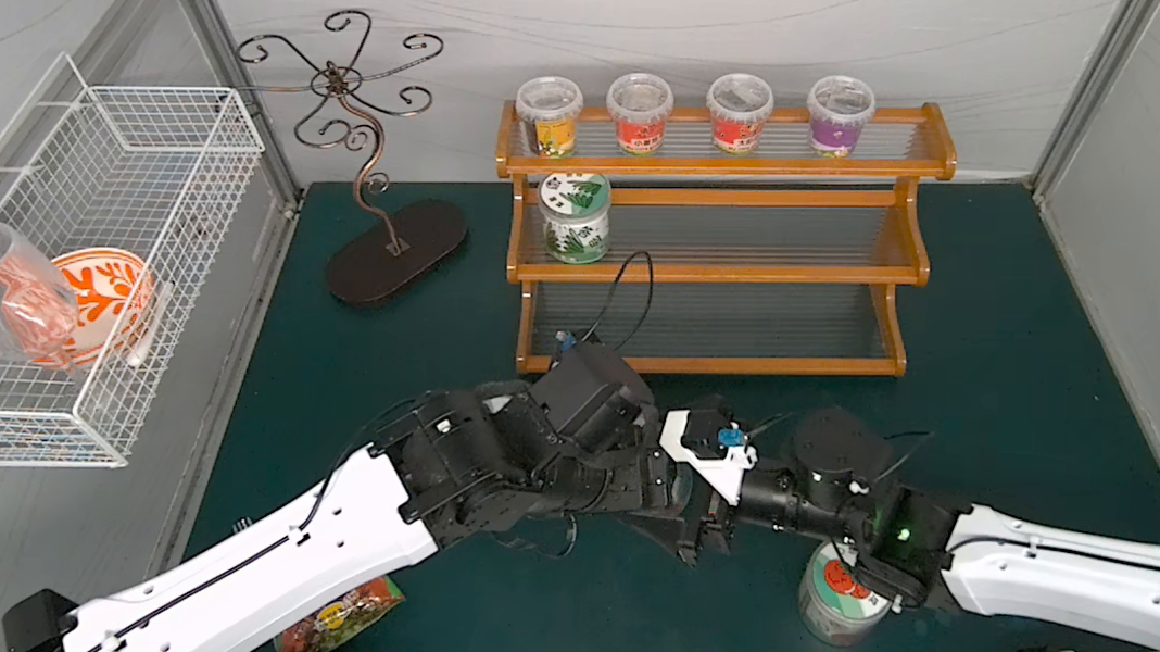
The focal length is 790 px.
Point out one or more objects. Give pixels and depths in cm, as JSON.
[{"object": "jar with green tree lid", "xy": [576, 204], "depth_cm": 89.4}, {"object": "small clear container", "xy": [840, 104], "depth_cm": 84.2}, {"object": "small clear red seed container", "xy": [640, 104], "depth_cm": 83.7}, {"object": "small clear container", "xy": [740, 104], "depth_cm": 83.9}, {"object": "small clear yellow seed container", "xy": [550, 105], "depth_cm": 82.8}, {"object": "white wire basket", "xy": [68, 273], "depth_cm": 67.5}]
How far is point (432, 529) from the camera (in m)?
0.450
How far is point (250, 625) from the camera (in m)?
0.416
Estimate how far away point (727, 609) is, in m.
0.845
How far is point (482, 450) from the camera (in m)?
0.485
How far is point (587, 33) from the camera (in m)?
1.105
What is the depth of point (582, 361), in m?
0.518
